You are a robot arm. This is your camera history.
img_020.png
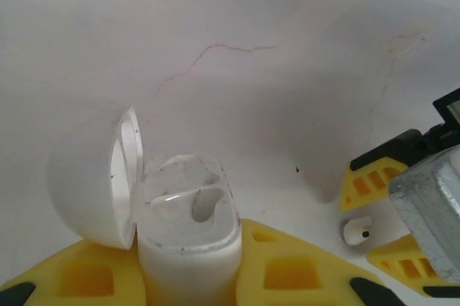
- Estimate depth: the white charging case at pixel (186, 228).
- 6.7 cm
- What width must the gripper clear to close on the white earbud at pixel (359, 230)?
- 1.7 cm
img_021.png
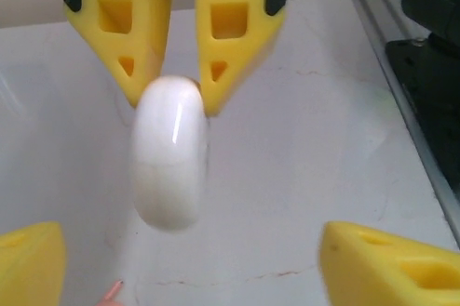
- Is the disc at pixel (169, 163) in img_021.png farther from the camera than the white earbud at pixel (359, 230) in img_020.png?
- no
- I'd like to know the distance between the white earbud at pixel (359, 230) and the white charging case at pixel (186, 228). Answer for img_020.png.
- 22.1 cm
